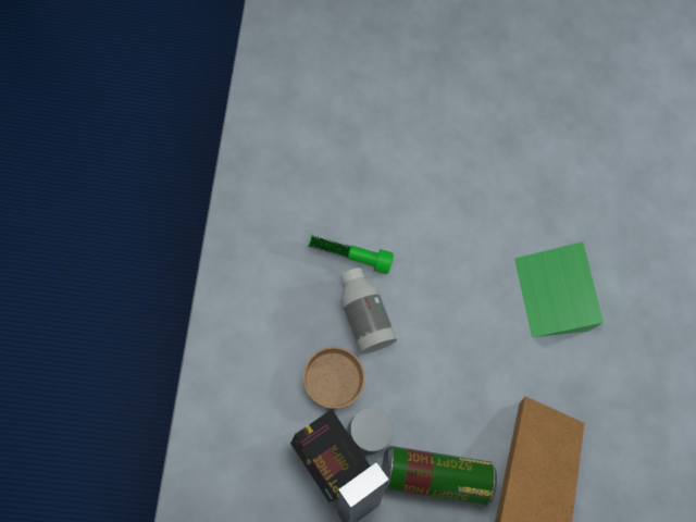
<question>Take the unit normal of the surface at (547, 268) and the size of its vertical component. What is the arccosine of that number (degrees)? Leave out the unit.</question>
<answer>29</answer>
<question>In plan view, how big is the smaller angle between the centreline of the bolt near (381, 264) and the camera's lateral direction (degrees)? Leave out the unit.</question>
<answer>14</answer>
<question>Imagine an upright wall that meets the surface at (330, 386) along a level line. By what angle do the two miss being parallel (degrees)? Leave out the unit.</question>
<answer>90</answer>
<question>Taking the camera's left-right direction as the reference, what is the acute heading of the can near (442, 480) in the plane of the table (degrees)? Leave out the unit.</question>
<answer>8</answer>
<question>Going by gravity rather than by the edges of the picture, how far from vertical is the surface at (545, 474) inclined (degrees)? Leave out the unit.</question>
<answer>67</answer>
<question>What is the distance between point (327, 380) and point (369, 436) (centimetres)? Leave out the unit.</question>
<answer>10</answer>
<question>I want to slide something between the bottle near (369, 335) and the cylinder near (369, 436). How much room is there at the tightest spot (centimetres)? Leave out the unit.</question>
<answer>7</answer>
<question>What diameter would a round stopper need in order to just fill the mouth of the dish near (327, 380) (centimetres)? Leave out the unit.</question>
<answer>7</answer>
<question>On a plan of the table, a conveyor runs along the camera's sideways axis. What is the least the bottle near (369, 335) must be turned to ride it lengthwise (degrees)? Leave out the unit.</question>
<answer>70</answer>
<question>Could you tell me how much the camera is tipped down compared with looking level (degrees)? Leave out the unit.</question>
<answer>69</answer>
